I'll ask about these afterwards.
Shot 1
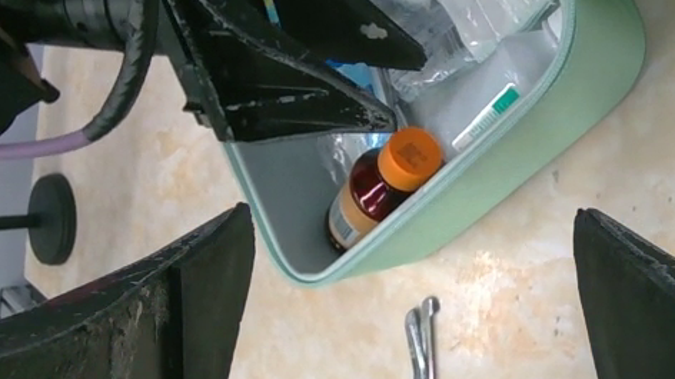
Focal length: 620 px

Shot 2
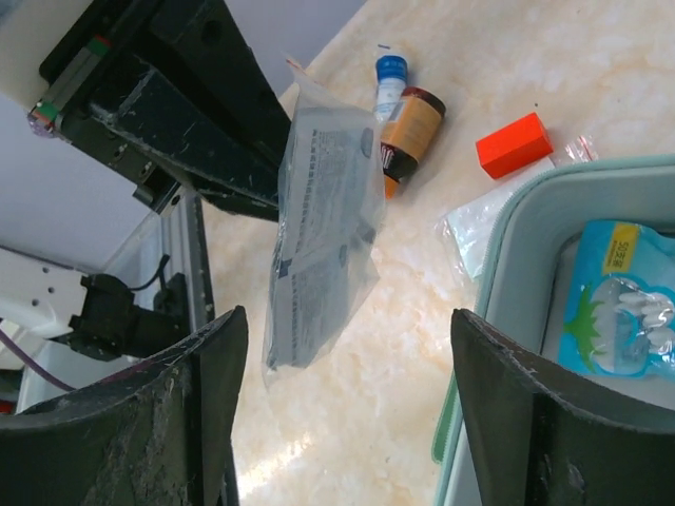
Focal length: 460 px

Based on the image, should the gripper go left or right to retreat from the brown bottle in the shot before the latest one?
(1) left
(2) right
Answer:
2
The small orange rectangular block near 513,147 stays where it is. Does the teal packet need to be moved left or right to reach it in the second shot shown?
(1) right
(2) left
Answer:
2
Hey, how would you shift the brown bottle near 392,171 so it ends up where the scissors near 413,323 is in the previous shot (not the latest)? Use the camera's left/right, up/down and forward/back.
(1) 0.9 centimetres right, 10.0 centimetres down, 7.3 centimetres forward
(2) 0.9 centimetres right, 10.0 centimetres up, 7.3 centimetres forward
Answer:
1
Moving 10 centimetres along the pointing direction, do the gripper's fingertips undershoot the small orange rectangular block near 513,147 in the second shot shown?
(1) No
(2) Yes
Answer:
2
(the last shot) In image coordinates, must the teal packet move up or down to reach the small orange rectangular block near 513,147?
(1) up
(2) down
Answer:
1
